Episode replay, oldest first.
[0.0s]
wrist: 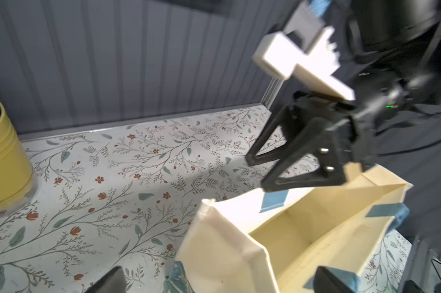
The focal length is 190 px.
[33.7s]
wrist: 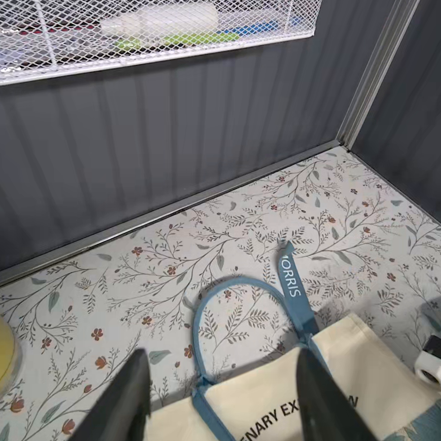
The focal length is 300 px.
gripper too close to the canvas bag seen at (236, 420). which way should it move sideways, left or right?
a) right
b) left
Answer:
b) left
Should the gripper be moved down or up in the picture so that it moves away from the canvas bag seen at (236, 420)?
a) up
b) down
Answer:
a) up
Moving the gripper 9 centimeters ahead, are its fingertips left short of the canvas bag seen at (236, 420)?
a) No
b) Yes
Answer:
b) Yes
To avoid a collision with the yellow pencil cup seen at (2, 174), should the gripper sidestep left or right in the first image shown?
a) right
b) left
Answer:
a) right
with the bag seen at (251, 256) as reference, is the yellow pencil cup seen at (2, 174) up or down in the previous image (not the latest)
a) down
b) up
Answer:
b) up
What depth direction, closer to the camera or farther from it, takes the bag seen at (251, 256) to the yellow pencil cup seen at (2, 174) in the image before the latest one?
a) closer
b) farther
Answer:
b) farther
